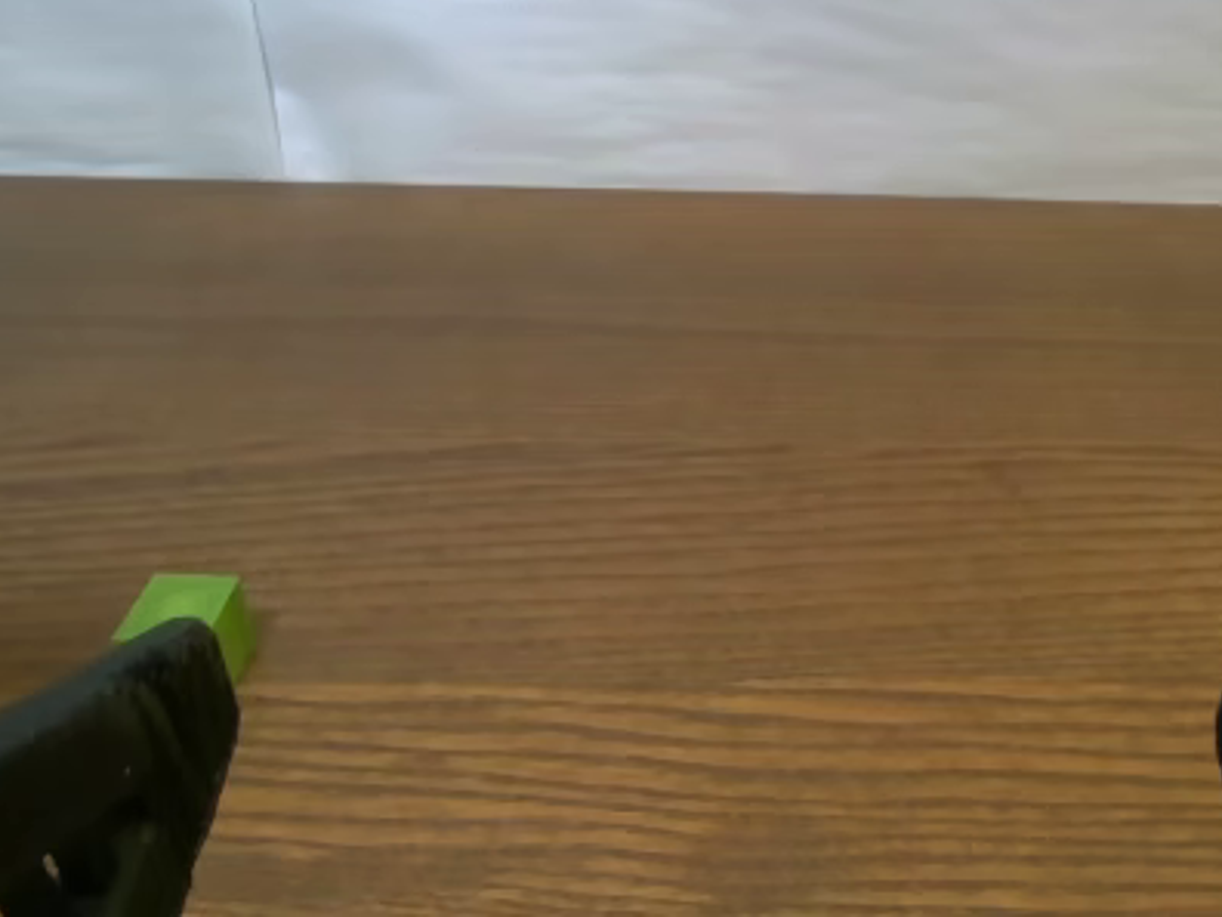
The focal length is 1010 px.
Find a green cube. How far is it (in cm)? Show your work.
Position in the image: (180, 594)
Endpoints: (141, 597), (255, 636)
Apparent span = sqrt((255 - 141)^2 + (636 - 597)^2) = 120 px
True span: about 3.4 cm
Distance = focal length * true span / apparent span = 1010 * 3.4 / 120 = 28.6 cm
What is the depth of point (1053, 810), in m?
0.281
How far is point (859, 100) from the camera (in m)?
0.619
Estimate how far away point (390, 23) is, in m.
0.581
